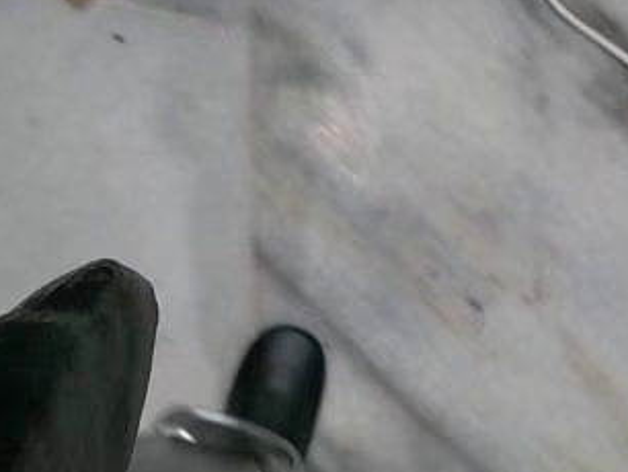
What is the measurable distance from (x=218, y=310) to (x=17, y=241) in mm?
160

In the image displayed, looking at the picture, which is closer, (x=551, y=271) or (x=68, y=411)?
(x=68, y=411)

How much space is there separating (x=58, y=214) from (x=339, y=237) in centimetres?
21.4

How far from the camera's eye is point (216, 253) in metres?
0.64

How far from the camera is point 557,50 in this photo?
63.6 centimetres

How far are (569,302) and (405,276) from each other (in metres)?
0.13

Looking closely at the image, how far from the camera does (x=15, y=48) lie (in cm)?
63.9

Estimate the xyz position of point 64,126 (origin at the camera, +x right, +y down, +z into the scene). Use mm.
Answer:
(-188, -82, 640)

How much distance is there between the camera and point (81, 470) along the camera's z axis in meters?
0.08

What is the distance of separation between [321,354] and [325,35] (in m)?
0.24

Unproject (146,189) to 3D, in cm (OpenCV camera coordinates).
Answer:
(-12.6, -3.5, 64.0)

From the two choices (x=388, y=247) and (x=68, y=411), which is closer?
(x=68, y=411)

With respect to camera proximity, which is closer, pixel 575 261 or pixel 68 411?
pixel 68 411

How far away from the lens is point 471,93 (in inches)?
25.11

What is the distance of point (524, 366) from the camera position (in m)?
0.64

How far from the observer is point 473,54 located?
638 millimetres

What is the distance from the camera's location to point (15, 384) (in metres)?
0.07

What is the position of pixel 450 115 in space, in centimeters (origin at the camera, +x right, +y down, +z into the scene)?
(10.5, -9.2, 63.8)

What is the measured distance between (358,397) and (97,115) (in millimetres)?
292

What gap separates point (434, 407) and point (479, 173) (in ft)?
0.60

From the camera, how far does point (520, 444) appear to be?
0.63 m
